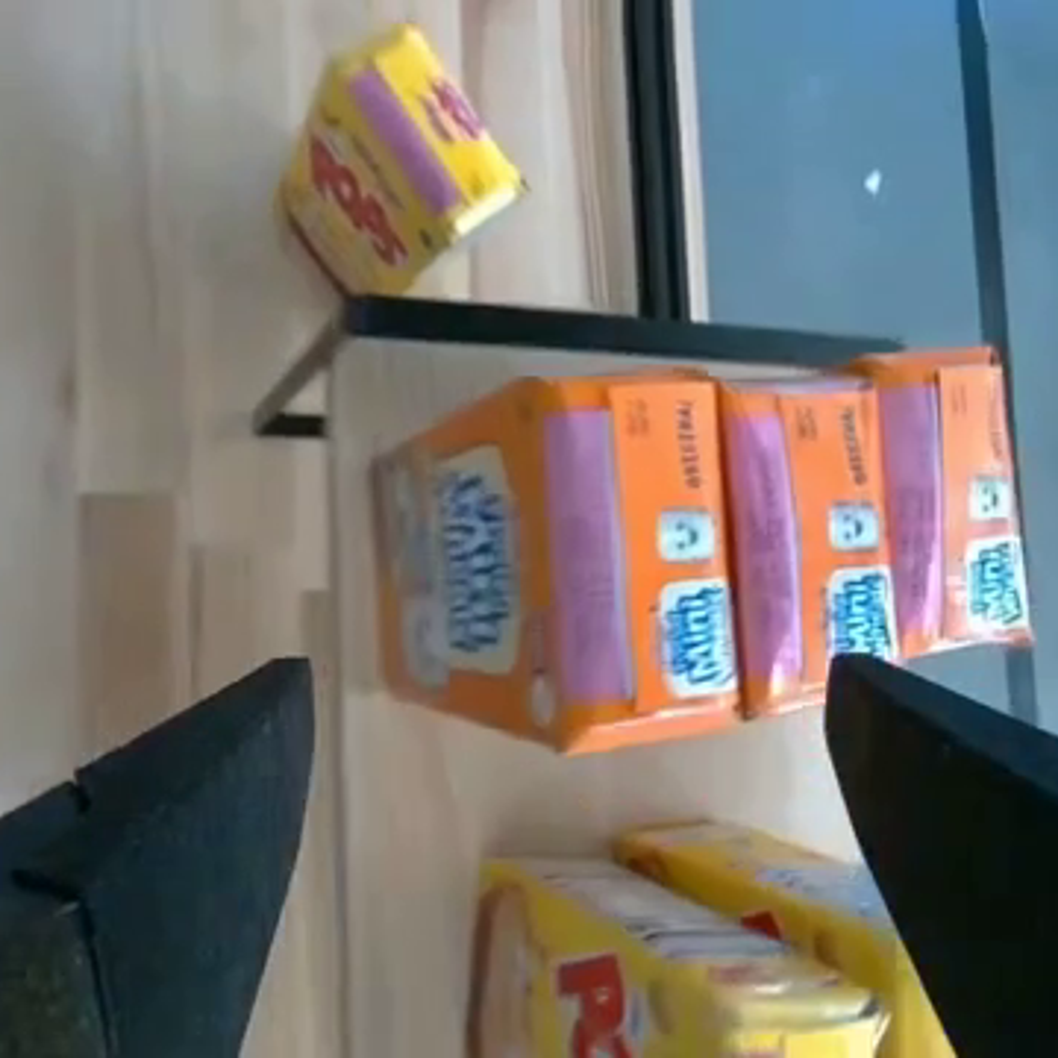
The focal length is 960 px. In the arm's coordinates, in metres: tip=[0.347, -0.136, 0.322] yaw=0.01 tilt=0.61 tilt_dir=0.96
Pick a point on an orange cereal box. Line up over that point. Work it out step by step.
Orange cereal box: at (938, 386)
Going straight down, the gripper lands at: (226, 658)
Error right in the picture ≈ 0.122 m
Error up in the picture ≈ 0.065 m
Picture right, in the arm's axes = (cos(yaw), sin(yaw)) = (cos(0.01), sin(0.01)) = (1.000, 0.010)
Picture up, in the arm's axes = (-sin(yaw), cos(yaw)) = (-0.010, 1.000)
Move = error right · picture right + error up · picture up = 0.122 · (1.000, 0.010) + 0.065 · (-0.010, 1.000) = (0.121, 0.066) m
Target = tip + move = (0.347, -0.136) + (0.121, 0.066) = (0.468, -0.070) m
Length of the move = √(0.121² + 0.066²) = 0.138 m
Lined up already (within 0.02 m)? 0.138 ≥ 0.02, so no
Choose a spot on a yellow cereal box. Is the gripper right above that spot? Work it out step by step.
Yellow cereal box: at (621, 971)
Going straight down, the gripper lands at: (226, 658)
Error right in the picture ≈ 0.065 m
Error up in the picture ≈ -0.070 m
Picture right, in the arm's axes = (cos(yaw), sin(yaw)) = (cos(0.01), sin(0.01)) = (1.000, 0.010)
Picture up, in the arm's axes = (-sin(yaw), cos(yaw)) = (-0.010, 1.000)
Move = error right · picture right + error up · picture up = 0.065 · (1.000, 0.010) + (-0.070) · (-0.010, 1.000) = (0.066, -0.069) m
Target = tip + move = (0.347, -0.136) + (0.066, -0.069) = (0.413, -0.205) m
Length of the move = √(0.066² + (-0.069)²) = 0.095 m
Lined up (within 0.02 m)? 0.095 ≥ 0.02, so no
